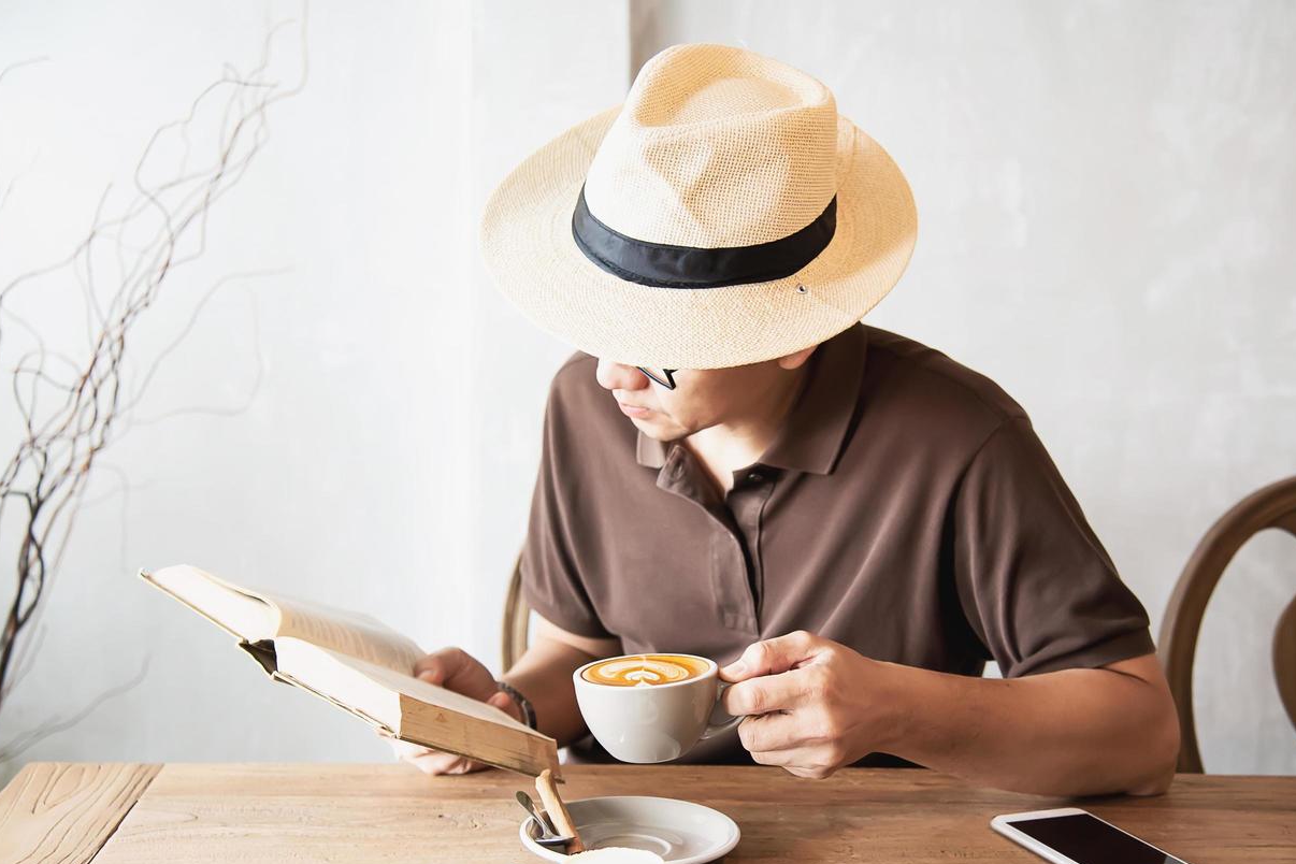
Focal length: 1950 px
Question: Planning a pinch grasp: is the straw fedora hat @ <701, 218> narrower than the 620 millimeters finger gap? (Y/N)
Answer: Y.

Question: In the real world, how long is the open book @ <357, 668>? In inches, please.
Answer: About 11.1 inches.

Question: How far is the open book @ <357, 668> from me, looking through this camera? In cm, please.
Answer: The depth is 115.6 centimeters.

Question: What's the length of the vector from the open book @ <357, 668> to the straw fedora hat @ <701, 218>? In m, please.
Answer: Straight line: 0.371 meters.

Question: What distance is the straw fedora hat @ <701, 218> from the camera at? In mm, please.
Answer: 1278 millimeters.

